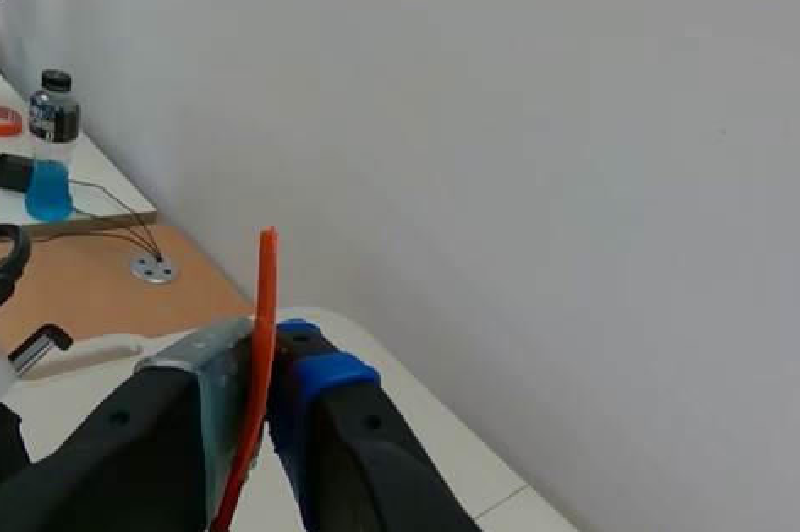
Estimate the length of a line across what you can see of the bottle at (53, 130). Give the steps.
True span ≈ 22.3 cm
Edge pixels: (50, 220), (56, 72)
Span in the image = √((56 − 50)² + (220 − 72)²) = 148 px
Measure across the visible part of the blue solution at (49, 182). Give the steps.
True span ≈ 9.0 cm
Edge pixels: (49, 161), (49, 220)
Span in the image = 220 − 161 = 59 px
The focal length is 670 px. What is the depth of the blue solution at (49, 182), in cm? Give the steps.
Distance = focal length × true span / span in the image = 670 × 9.0 / 59 = 102.2 cm
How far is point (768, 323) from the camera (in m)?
0.530
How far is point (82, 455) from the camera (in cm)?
7.9
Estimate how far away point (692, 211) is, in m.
0.552
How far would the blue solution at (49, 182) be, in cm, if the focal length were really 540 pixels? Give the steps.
Distance = focal length × true span / span in the image = 540 × 9.0 / 59 = 82.4 cm
